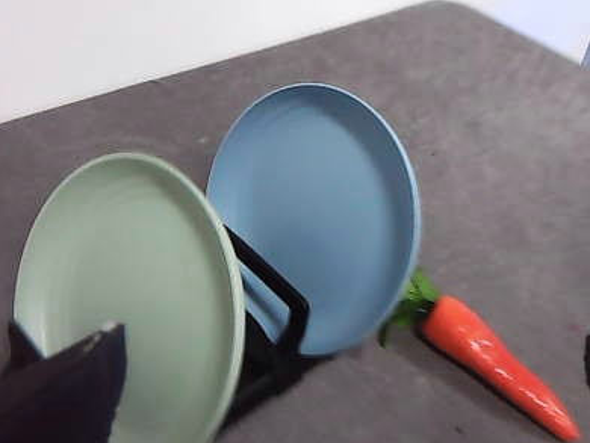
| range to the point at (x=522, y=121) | 33.3 inches |
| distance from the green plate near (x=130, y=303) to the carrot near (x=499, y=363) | 11.0 inches |
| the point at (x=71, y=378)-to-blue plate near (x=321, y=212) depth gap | 16.9 inches |
